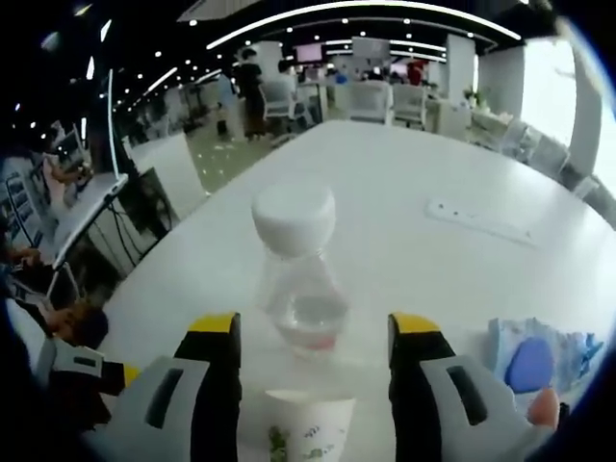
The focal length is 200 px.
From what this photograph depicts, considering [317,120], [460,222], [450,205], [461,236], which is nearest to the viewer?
[461,236]

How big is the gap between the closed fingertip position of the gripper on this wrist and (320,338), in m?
0.02

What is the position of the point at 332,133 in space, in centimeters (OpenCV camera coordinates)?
(7.6, -35.5, 71.7)

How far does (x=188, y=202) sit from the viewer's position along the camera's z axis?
1.68 m

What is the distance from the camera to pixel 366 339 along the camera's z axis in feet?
0.61

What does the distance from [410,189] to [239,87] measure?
353.4cm

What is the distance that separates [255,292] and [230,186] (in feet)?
1.04

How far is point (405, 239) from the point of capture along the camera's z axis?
288 millimetres

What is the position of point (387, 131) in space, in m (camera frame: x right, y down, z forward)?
(0.301, -0.384, 0.719)

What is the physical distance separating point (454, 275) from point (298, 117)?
2881 millimetres

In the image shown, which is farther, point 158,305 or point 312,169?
point 312,169

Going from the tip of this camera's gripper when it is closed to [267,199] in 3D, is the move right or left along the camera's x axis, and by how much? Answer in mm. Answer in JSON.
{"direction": "left", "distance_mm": 28}

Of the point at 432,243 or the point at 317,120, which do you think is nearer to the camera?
the point at 432,243

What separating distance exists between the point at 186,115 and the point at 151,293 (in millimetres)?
4841

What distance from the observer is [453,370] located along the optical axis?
0.05 m

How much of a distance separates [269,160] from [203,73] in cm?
458.4

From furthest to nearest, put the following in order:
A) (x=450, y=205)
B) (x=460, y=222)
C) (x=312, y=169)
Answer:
(x=312, y=169), (x=450, y=205), (x=460, y=222)

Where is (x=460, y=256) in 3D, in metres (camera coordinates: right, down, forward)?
(0.223, 0.044, 0.247)

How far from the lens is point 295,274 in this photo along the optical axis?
93 mm

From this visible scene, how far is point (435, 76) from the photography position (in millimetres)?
3256

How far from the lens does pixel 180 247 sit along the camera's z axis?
317 mm

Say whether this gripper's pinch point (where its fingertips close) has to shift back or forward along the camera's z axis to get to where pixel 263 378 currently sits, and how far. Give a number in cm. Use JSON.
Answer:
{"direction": "forward", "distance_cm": 3.4}

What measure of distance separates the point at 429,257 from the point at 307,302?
0.23 metres

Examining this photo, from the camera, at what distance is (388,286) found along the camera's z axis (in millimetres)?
233

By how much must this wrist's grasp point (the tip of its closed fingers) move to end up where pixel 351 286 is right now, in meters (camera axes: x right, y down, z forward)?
(0.037, 0.017, 0.112)

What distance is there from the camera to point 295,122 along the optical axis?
2.67m

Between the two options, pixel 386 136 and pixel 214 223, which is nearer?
pixel 214 223
